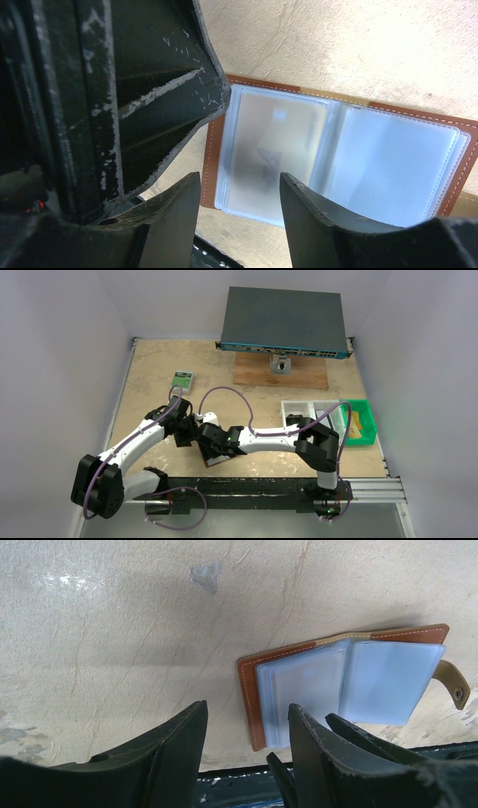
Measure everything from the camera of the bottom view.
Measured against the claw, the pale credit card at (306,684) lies right.
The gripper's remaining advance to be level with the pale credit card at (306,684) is 37 mm.
